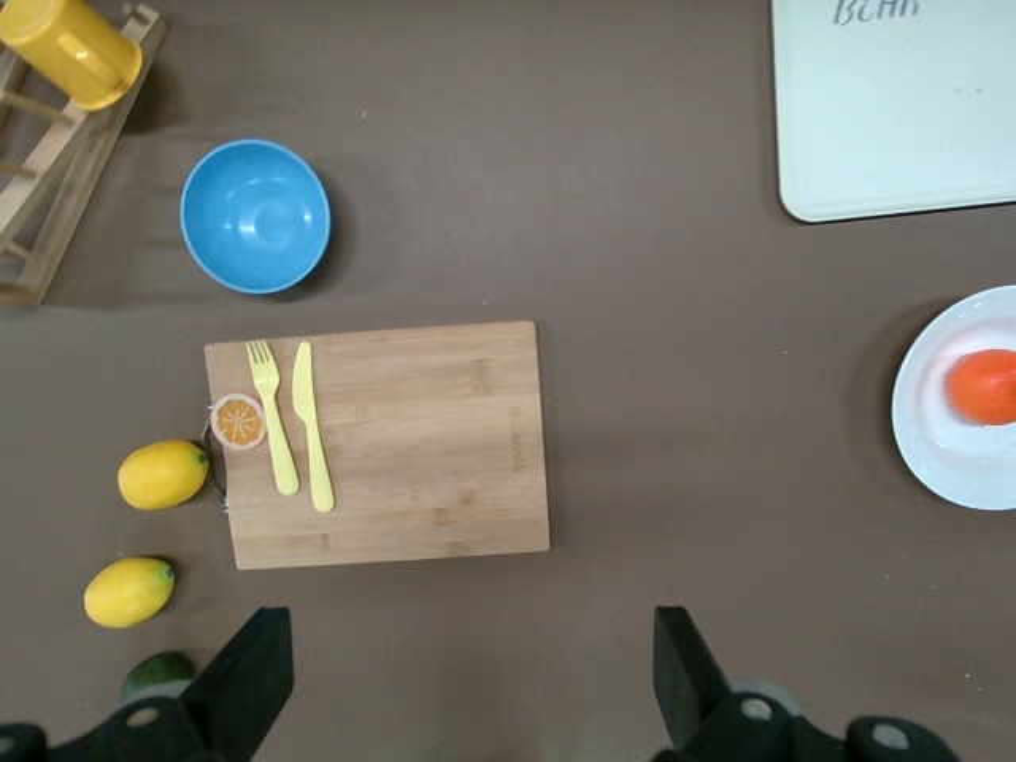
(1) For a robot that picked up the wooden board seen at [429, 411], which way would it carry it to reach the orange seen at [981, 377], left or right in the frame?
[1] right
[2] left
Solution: [1]
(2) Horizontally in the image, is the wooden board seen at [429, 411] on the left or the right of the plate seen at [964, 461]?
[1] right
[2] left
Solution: [2]
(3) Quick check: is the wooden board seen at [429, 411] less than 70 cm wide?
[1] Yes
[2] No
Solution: [1]
